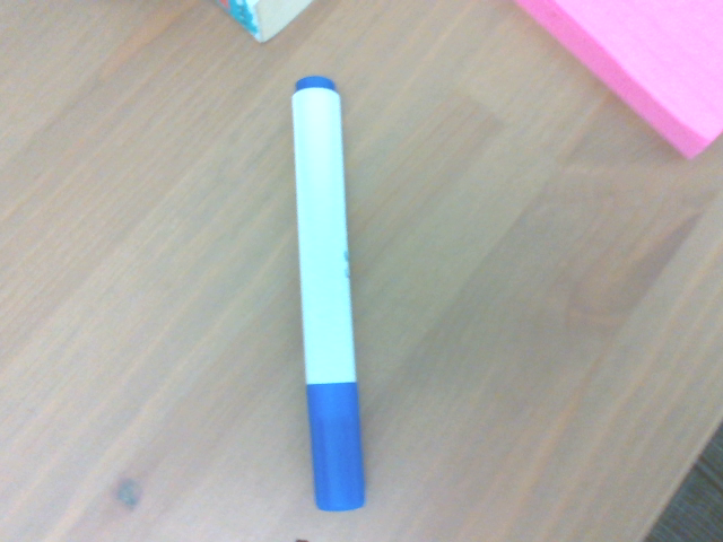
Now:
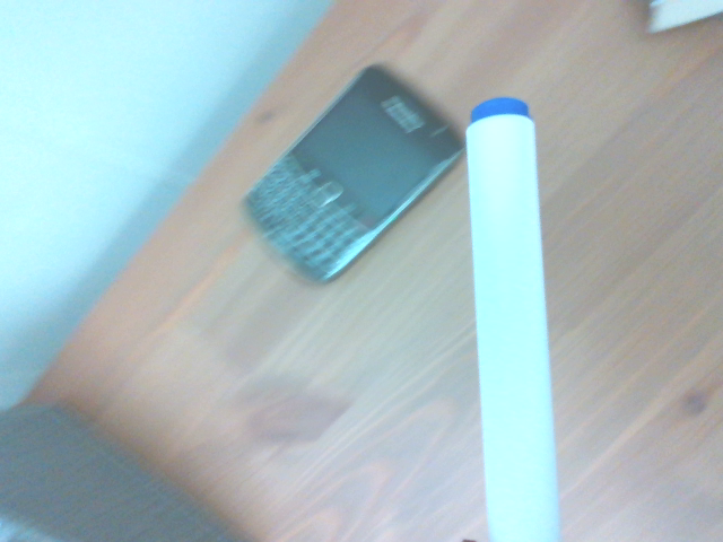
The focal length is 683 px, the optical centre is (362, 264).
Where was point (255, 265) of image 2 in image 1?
out of view
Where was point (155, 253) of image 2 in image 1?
out of view
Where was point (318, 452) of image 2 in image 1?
out of view
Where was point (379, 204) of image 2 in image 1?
out of view
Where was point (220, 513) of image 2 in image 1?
out of view
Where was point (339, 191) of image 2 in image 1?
out of view
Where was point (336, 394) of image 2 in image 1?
out of view
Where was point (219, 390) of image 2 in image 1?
out of view
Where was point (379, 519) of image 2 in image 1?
out of view
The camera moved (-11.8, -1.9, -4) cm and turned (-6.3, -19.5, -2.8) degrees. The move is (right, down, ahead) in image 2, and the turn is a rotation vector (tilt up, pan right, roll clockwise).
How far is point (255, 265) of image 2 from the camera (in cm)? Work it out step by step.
In image 1: out of view, so can't triangulate
Estimated depth: about 32.7 cm
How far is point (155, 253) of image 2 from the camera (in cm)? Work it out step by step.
In image 1: out of view, so can't triangulate
Estimated depth: about 34.5 cm
